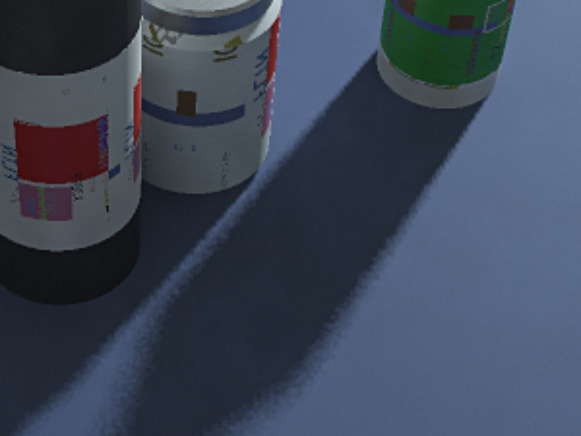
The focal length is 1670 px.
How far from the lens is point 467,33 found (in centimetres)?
86.2

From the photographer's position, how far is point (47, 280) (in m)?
0.78

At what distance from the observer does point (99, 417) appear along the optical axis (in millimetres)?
754

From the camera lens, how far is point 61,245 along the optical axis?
29.99 inches

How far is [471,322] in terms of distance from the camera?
805mm

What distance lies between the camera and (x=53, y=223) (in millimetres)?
750

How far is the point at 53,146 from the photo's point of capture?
0.71 metres

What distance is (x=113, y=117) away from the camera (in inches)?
28.22
